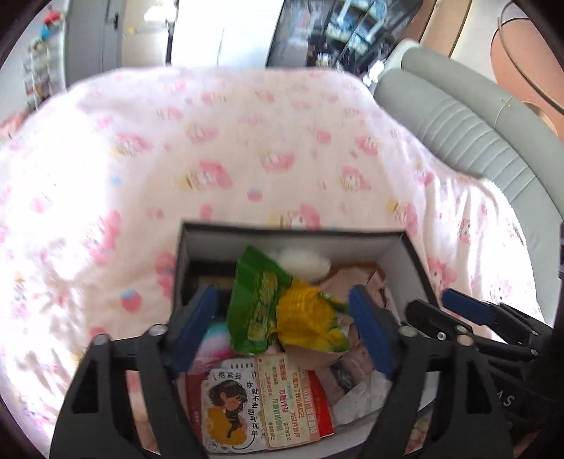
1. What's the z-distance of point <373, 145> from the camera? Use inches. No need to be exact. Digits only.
22
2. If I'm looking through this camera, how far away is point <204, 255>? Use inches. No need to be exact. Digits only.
9
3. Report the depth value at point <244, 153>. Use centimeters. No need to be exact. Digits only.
45
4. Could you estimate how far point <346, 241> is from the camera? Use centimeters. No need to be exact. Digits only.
25
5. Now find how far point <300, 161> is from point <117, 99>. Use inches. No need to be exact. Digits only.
26
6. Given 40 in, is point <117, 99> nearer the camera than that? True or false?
true
